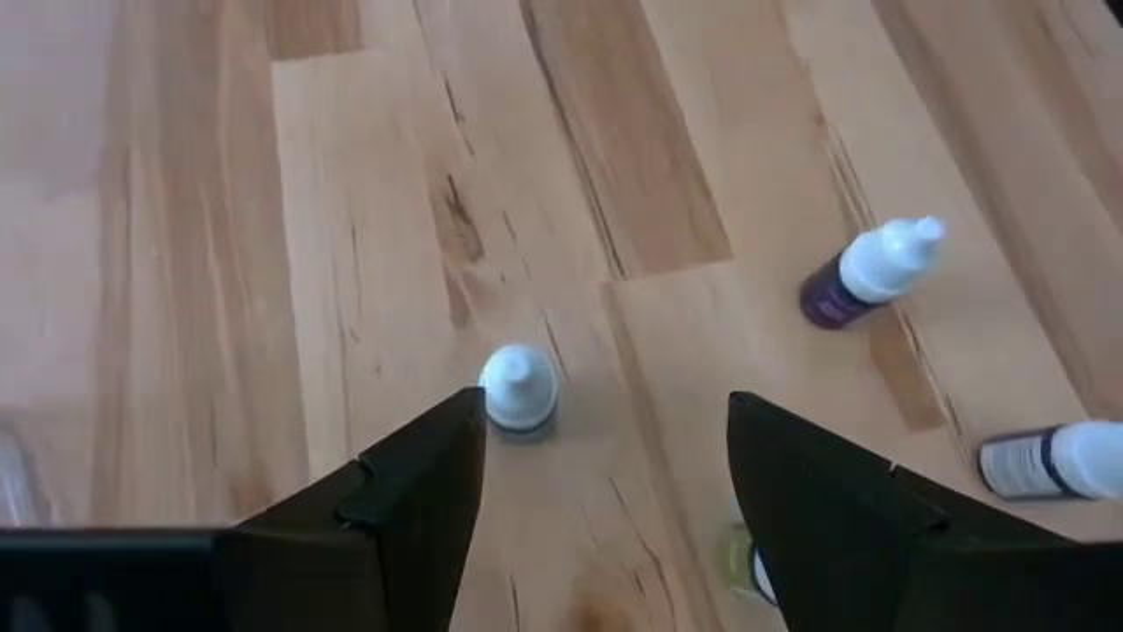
true width of the small bottle near 874,269 (cm): 1.8
the small bottle near 874,269 depth from viewpoint (cm): 14.0
